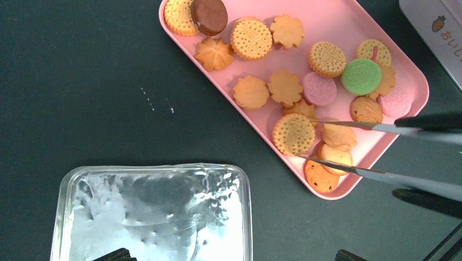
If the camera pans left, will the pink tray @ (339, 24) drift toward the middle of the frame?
No.

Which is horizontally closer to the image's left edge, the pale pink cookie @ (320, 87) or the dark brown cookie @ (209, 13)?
The dark brown cookie.

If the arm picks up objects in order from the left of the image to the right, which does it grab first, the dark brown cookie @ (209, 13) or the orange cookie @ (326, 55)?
The dark brown cookie.

